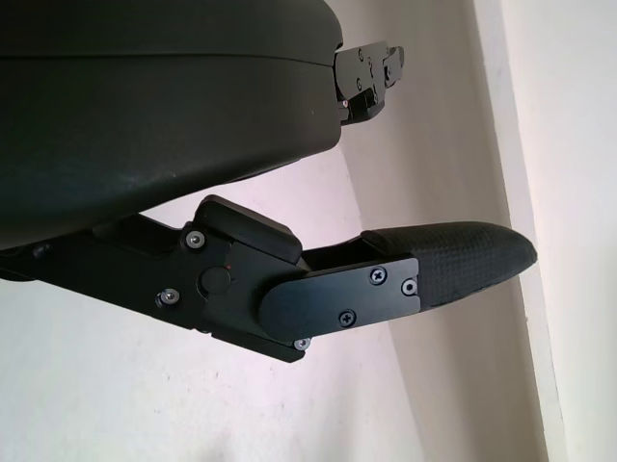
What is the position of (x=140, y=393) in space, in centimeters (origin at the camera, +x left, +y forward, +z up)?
(8.7, 19.5, -8.6)

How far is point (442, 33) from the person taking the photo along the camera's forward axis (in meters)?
0.461

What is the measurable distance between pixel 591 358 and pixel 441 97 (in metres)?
0.437

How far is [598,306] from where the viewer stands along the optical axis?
0.520m

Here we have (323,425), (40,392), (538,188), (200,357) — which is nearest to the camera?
(40,392)

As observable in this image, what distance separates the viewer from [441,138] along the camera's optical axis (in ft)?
1.653

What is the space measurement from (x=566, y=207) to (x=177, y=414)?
511 millimetres

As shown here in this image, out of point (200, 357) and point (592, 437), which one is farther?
point (592, 437)

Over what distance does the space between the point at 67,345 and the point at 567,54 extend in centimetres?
54.9

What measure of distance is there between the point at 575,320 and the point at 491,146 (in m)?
0.281

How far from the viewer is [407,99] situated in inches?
19.71

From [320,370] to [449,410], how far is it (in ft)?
1.284

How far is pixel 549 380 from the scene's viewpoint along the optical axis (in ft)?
1.828

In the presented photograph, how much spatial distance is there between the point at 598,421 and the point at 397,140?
0.528 metres

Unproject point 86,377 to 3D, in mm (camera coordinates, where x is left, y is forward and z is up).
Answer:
(102, 172, -69)

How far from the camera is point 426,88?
0.488 m

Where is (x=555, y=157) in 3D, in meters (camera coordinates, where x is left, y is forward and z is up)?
(-0.312, 0.472, 0.088)

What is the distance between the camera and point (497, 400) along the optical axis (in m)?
0.614

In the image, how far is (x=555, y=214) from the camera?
49.2 cm

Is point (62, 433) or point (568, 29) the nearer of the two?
point (62, 433)

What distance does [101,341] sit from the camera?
0.596ft

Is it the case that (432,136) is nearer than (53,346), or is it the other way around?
(53,346)

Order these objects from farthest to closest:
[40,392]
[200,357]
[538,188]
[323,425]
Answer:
[538,188]
[323,425]
[200,357]
[40,392]
